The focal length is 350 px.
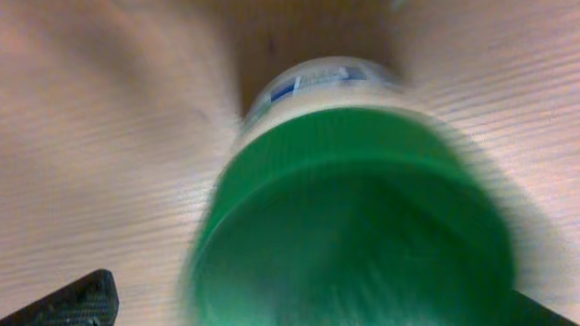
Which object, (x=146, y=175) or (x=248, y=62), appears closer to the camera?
(x=248, y=62)

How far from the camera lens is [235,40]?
0.122 meters

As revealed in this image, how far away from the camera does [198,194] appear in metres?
0.149

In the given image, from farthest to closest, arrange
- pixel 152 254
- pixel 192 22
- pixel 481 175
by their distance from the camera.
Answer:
pixel 152 254
pixel 481 175
pixel 192 22

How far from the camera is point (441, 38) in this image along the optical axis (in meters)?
0.120

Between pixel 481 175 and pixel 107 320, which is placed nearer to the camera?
pixel 107 320

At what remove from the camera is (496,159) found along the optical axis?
5.45 inches

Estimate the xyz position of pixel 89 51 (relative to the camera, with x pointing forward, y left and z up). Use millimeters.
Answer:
(124, 72, 40)

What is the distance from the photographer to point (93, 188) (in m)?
0.149

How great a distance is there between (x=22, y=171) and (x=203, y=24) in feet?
0.337

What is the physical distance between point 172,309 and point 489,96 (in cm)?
17.4

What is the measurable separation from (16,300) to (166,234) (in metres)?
0.100

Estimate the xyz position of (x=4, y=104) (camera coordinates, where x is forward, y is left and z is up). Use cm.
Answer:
(13.4, 11.2, 2.3)

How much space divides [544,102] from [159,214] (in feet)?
0.521

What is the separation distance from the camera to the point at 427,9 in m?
0.116

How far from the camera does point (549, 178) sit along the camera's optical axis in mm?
141

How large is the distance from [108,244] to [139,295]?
0.033 metres

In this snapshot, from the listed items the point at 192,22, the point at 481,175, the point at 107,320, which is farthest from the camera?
the point at 481,175

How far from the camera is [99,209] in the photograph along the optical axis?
0.154 metres

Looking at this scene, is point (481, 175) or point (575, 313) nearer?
point (481, 175)

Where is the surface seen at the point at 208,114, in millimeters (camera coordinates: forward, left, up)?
(134, 31, 18)

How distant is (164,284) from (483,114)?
0.160 meters

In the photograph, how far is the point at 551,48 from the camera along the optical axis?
0.394ft
